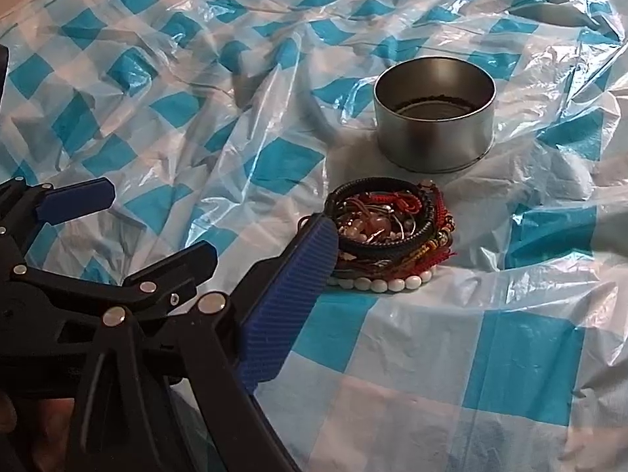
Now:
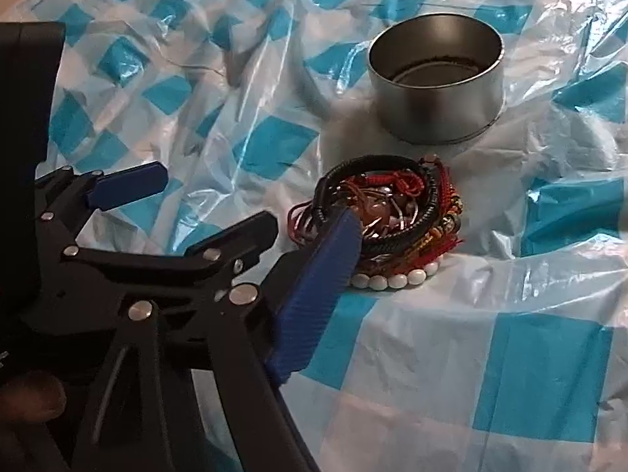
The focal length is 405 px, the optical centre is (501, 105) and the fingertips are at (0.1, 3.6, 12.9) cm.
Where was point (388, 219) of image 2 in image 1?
[389, 232]
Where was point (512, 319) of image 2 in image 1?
[498, 316]
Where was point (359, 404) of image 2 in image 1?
[360, 385]
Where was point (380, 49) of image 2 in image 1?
[385, 85]
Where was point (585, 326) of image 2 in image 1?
[560, 324]
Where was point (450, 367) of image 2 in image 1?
[443, 355]
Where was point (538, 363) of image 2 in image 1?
[520, 353]
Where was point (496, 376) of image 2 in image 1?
[483, 363]
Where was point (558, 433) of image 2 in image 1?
[536, 415]
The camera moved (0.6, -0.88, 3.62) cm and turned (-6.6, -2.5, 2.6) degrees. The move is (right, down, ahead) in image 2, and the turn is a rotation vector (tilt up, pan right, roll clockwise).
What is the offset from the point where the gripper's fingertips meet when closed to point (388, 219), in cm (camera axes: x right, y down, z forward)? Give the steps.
Same point in image 1: (389, 232)
Lens distortion: small
Corrected for the turn = (389, 232) rotated by (6.6, 2.5, -2.6) degrees = (415, 186)
Parallax in y = 186 − 219 = -33 px
Pixels from centre = 186 − 105 = 81 px
Depth = (focal length × move down − pixels from centre × move ahead) / parallax = (405 × (-0.88) − 81 × 3.62) / (-33) = (-356.4 − 293.22) / (-33) = -649.62 / (-33) = 19.7 cm
Right of the camera ≈ -5.8 cm
Down from the camera ≈ 5.8 cm
From the fingertips = (right, down, depth) − fingertips = (-5.8, 5.8, 19.7) − (0.1, 3.6, 12.9) = (-5.9, 2.2, 6.8) cm
Is that point where the fingertips would close? no
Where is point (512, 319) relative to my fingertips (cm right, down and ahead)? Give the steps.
Same point in image 1: (498, 316)
Lens distortion: noticeable, but triangulation still works here
Corrected for the turn = (498, 316) rotated by (6.6, 2.5, -2.6) degrees = (523, 260)
Parallax in y = 260 − 319 = -59 px
Pixels from centre = 260 − 105 = 155 px
Depth = (focal length × move down − pixels from centre × move ahead) / parallax = (405 × (-0.88) − 155 × 3.62) / (-59) = (-356.4 − 561.1) / (-59) = -917.5 / (-59) = 15.6 cm
Right of the camera ≈ 0.5 cm
Down from the camera ≈ 9.2 cm
From the fingertips = (right, down, depth) − fingertips = (0.5, 9.2, 15.6) − (0.1, 3.6, 12.9) = (0.4, 5.6, 2.7) cm
Is that point where the fingertips would close? no
